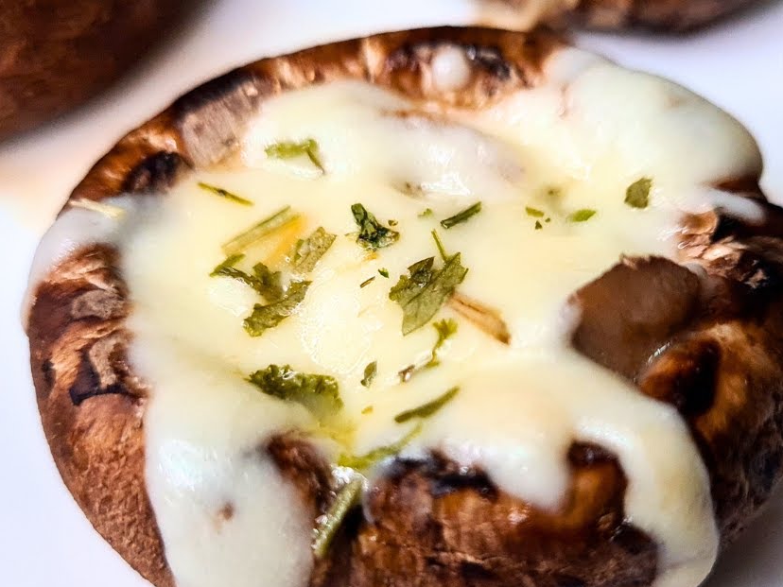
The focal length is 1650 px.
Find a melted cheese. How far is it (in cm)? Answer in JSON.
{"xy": [360, 324], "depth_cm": 11.2}
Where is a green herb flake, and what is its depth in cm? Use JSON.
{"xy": [426, 288], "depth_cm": 11.2}
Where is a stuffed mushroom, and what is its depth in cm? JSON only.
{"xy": [425, 343], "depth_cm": 11.1}
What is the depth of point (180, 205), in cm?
12.0
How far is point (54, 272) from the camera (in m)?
0.118
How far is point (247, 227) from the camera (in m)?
0.118
